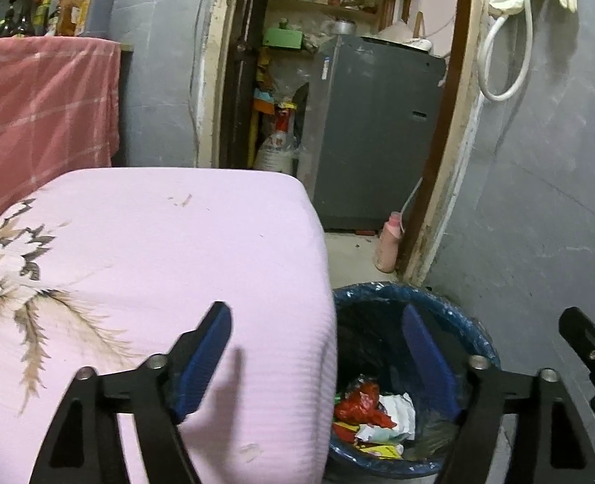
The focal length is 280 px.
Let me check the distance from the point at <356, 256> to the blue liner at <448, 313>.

77.5 centimetres

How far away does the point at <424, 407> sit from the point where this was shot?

37.2 centimetres

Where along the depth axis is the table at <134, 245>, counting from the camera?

21.2 centimetres

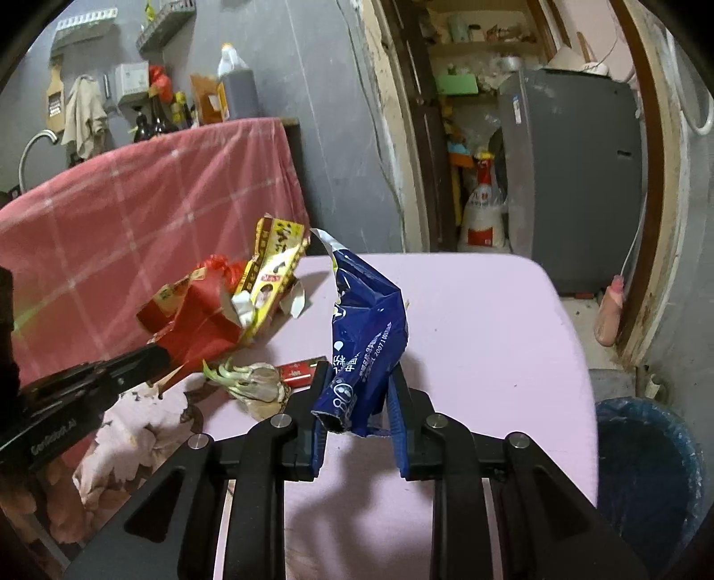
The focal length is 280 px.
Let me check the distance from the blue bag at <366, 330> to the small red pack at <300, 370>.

9.6 centimetres

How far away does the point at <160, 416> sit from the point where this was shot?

17.1 centimetres

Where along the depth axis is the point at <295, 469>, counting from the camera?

6.3 centimetres

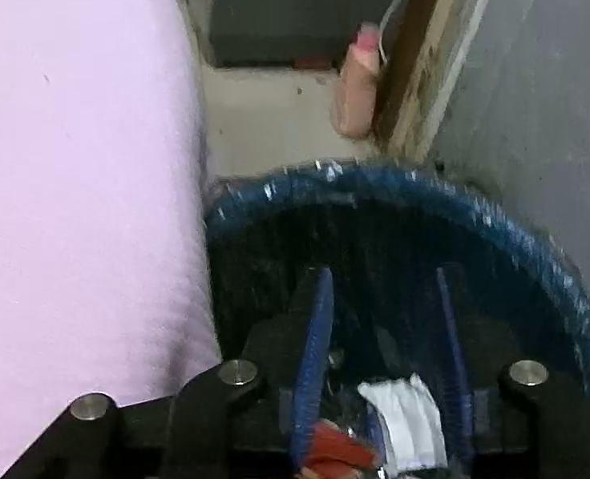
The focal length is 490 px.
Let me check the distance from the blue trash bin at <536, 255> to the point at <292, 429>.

28.5 centimetres

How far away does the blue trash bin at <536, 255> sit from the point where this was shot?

30.6 centimetres

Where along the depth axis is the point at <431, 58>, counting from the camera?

77.3 centimetres

